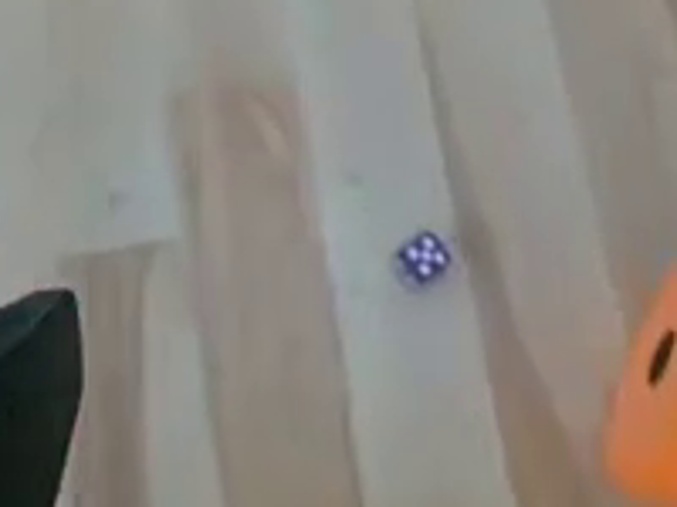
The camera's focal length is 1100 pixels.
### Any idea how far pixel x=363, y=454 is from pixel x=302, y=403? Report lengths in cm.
about 2.4 cm

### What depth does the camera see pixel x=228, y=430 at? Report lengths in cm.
about 34.2 cm

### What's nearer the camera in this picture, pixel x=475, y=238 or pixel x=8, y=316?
pixel x=8, y=316

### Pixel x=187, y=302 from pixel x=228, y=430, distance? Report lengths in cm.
about 4.1 cm

